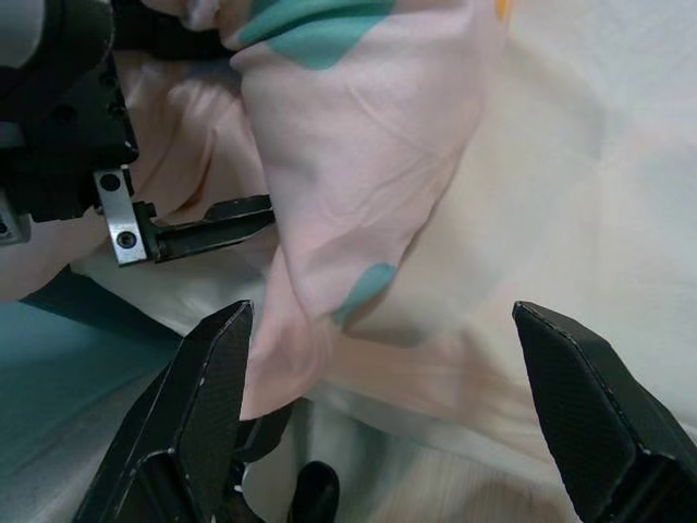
When the surface at <215, 241> and the surface at <551, 424> are compared by camera distance, the farther is the surface at <215, 241>.
Between the surface at <49, 186> and the surface at <602, 63>, the distance is 218mm.
The distance between the lens and the surface at <602, 63> is 188mm.
The estimated depth of the surface at <49, 186> from the camera is 139mm.
In terms of distance to the camera, between the surface at <69, 43> and the surface at <668, 73> the larger belongs to the surface at <668, 73>.
